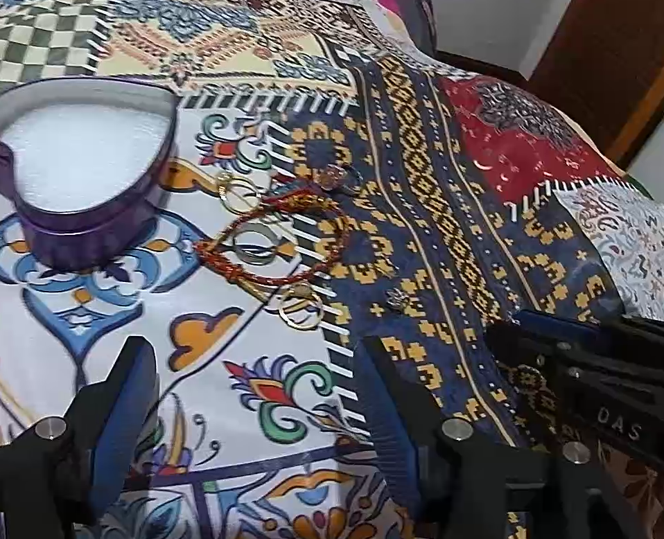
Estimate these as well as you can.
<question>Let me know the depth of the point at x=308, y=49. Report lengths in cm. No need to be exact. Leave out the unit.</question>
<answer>29</answer>
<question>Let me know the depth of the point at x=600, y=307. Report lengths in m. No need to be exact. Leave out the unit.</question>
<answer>0.22</answer>
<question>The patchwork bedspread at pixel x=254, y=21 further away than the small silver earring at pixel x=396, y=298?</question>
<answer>yes</answer>
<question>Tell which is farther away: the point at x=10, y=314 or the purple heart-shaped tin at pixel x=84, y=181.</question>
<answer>purple heart-shaped tin at pixel x=84, y=181</answer>
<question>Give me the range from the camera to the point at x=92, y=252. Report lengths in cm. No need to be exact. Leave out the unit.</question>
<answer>15</answer>
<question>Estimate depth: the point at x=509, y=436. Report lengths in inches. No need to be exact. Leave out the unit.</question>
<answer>7</answer>
